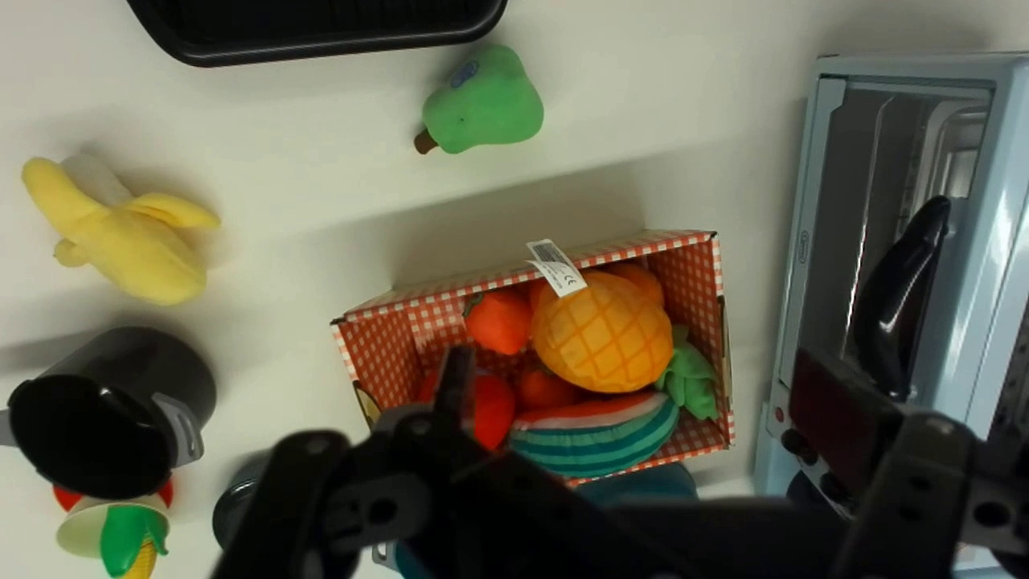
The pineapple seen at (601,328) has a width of 8.8 centimetres.
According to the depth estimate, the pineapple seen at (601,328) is 37.4 centimetres from the camera.
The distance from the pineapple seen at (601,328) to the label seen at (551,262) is 5.3 centimetres.
